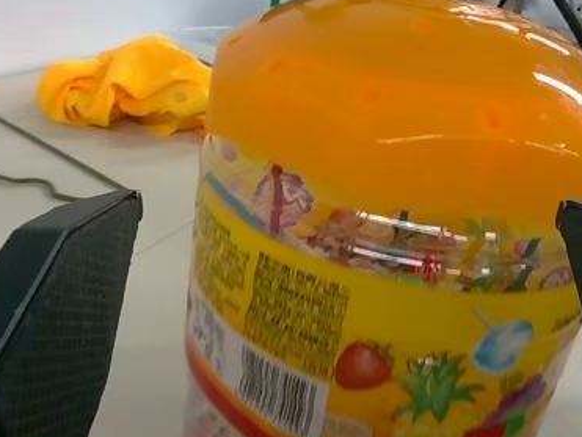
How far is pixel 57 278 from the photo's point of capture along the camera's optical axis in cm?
7.1

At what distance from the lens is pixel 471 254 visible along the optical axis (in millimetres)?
151

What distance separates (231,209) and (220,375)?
5.8 centimetres

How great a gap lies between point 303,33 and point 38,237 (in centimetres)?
11.1

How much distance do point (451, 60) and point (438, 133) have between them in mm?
23

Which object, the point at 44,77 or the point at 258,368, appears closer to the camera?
the point at 258,368

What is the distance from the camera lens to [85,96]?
25.09 inches

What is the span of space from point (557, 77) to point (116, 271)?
4.62 inches

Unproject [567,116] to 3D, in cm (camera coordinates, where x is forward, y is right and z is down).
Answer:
(14.5, 6.6, -2.5)

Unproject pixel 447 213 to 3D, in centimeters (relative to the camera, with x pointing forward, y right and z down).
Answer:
(14.7, 3.7, -0.1)

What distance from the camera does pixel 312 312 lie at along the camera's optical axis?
0.17 meters

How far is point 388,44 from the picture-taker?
156 mm

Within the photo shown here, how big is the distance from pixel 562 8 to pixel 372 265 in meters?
0.21

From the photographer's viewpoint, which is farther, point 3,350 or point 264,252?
point 264,252

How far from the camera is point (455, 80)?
0.15 metres

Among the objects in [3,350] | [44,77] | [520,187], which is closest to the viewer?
[3,350]

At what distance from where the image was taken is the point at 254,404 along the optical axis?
0.627 ft

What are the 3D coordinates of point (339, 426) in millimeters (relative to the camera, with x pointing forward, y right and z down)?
(181, 14, 60)

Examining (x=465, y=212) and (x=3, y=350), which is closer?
(x=3, y=350)

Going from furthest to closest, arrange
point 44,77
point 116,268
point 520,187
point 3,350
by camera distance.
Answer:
1. point 44,77
2. point 520,187
3. point 116,268
4. point 3,350

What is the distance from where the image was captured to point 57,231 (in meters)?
0.08

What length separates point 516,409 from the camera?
186 millimetres

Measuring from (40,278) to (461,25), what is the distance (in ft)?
0.42
